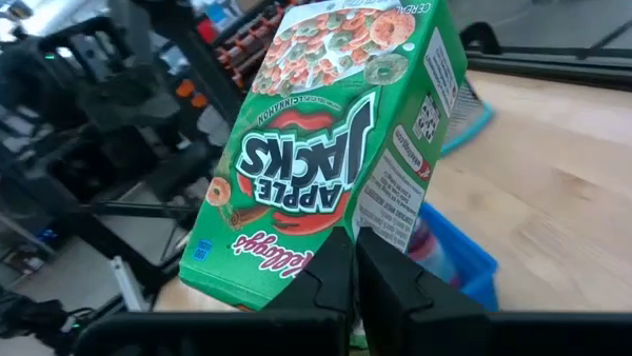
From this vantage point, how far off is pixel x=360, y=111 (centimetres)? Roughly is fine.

12 centimeters

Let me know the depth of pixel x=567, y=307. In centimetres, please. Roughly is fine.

23 centimeters

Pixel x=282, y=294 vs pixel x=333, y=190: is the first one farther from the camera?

no

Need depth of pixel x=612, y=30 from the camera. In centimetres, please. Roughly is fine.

187 centimeters

